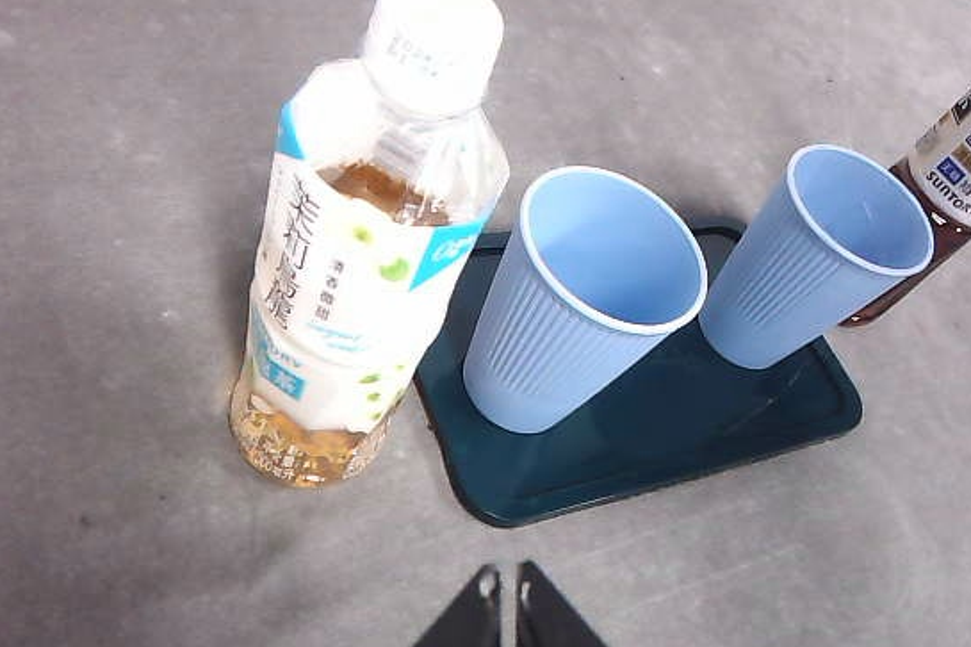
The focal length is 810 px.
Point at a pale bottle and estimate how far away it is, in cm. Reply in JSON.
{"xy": [357, 250], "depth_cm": 21.3}
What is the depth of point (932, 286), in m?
0.58
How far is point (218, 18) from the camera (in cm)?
45.2
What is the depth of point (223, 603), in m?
0.30
